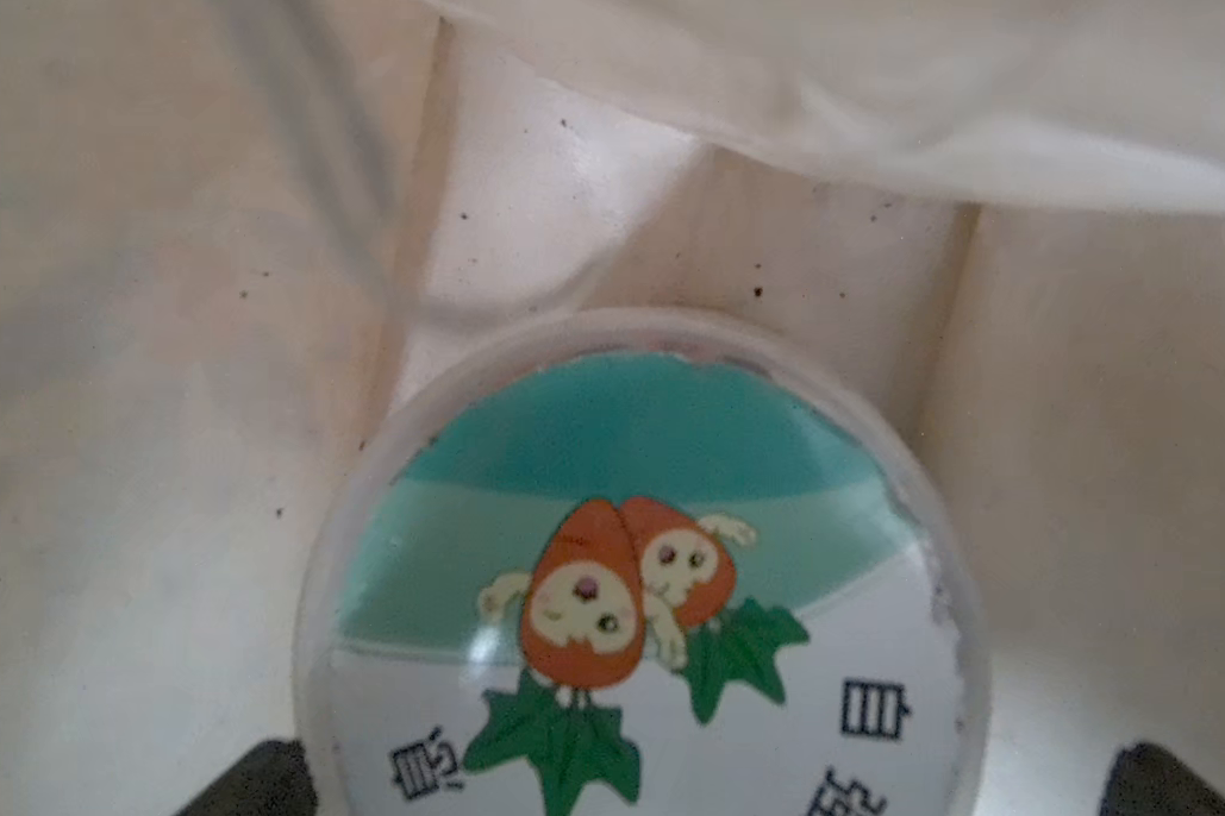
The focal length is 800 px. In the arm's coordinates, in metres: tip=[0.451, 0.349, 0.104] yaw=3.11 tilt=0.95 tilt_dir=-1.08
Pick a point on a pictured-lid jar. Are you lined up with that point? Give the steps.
Pictured-lid jar: pixel (645, 665)
Going straight down, the gripper lands at: (704, 776)
Gap right in the picture ≈ -0.005 m
Gap up in the picture ≈ 0.011 m
Picture right, in the arm's axes = (cos(yaw), sin(yaw)) = (cos(3.11), sin(3.11)) = (-1.000, 0.032)
Picture up, in the arm's axes = (-sin(yaw), cos(yaw)) = (-0.032, -1.000)
Move = gap right × picture right + gap up × picture up = -0.005 × (-1.000, 0.032) + 0.011 × (-0.032, -1.000) = (0.005, -0.011) m
Goal = tip + move = (0.451, 0.349) + (0.005, -0.011) = (0.456, 0.338) m
Distance to move = √(0.005² + (-0.011)²) = 0.012 m
Lined up (within 0.02 m)? 0.012 < 0.02, so yes
